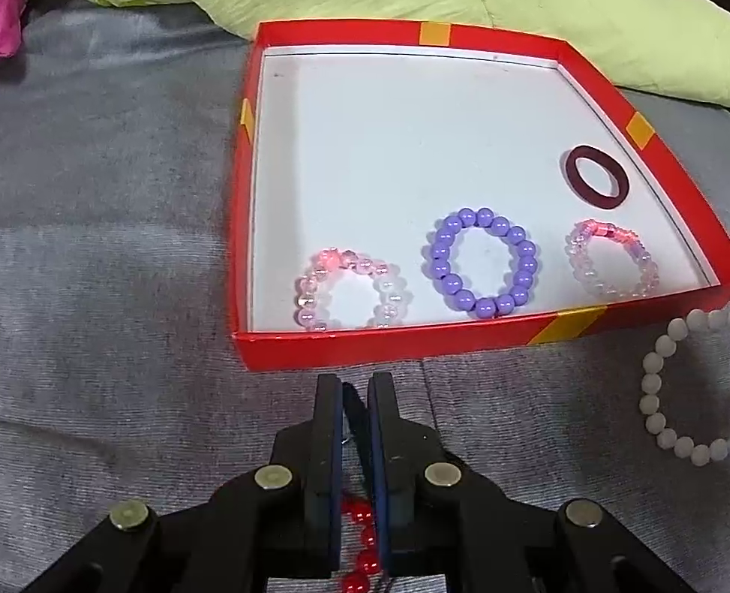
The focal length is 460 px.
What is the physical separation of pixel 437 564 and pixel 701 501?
0.169 meters

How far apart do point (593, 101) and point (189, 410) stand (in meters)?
0.353

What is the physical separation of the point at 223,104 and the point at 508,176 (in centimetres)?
19.0

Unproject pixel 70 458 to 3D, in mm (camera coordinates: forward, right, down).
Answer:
(144, -113, 65)

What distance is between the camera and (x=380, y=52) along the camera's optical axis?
32.8 cm

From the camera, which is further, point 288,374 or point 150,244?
point 150,244

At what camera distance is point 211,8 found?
29.4 centimetres

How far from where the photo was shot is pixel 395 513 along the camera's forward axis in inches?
2.93

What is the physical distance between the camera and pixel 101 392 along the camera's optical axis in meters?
0.163

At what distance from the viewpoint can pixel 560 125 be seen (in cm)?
29.2

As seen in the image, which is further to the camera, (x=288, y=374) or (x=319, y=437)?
(x=288, y=374)

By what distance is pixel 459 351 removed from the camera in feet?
0.620

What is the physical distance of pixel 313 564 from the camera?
7.0 centimetres

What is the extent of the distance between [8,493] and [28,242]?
135mm

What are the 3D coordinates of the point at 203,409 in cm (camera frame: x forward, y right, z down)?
(16.7, -6.2, 4.4)

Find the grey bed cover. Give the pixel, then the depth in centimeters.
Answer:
[9,317], 17.4 centimeters

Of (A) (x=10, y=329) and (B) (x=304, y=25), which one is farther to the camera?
(B) (x=304, y=25)

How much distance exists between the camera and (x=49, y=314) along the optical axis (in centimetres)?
17.9
